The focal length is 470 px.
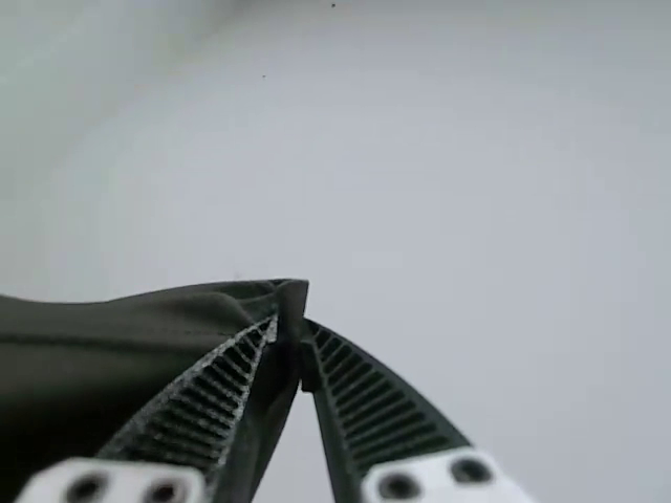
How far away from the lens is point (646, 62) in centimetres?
46.2

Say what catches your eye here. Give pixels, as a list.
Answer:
- olive shirt (106, 347)

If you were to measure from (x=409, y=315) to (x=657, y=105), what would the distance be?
304 millimetres

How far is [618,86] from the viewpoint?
457mm

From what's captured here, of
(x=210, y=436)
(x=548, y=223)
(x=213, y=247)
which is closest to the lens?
(x=210, y=436)

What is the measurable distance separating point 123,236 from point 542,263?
1.329 ft

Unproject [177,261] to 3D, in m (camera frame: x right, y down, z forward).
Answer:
(-0.149, 0.017, 0.469)

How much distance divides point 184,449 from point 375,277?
0.343 meters

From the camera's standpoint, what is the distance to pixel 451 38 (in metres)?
0.531

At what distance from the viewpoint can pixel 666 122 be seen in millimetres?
428

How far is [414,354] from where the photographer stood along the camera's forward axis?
38.0 cm

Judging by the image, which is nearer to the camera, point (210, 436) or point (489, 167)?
point (210, 436)

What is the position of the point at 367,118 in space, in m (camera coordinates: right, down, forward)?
(0.040, -0.132, 0.503)

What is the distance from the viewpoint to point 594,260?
38.6 centimetres

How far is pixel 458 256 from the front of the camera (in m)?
0.410

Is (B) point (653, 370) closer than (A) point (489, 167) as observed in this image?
Yes

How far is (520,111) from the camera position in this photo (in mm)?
467

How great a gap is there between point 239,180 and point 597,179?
13.31 inches
